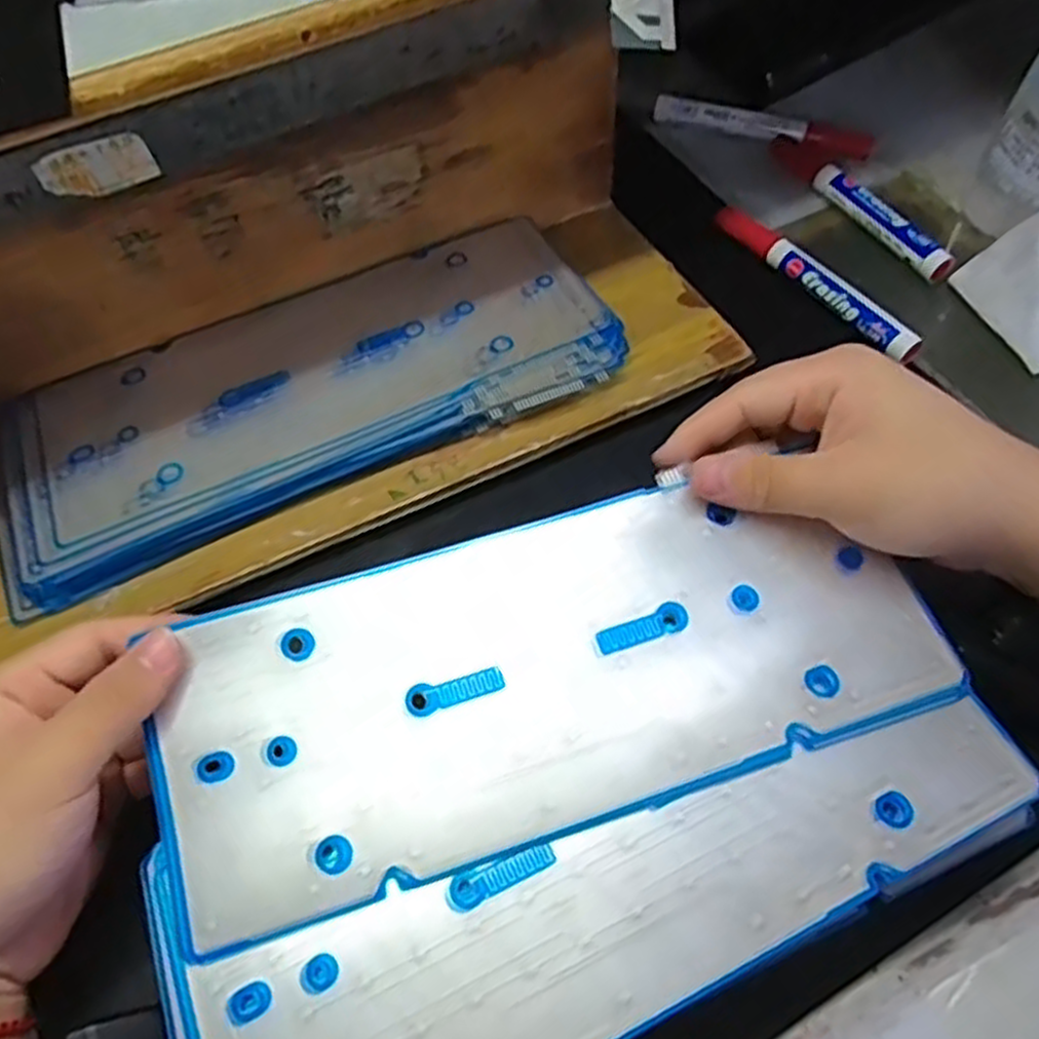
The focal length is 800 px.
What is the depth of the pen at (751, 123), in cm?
52.1
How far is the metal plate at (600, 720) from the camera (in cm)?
29.5
